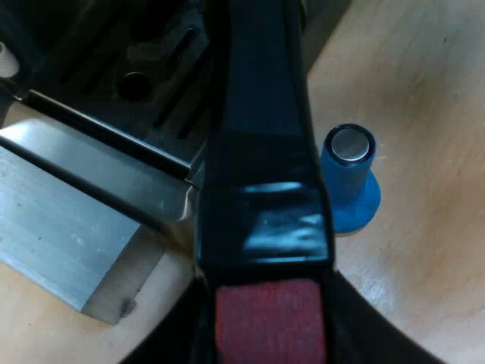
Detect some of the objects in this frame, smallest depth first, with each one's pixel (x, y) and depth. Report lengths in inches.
1. blue cylinder: [348, 150], 8.9 in
2. metal block: [95, 258], 9.1 in
3. white plastic part: [9, 66], 9.5 in

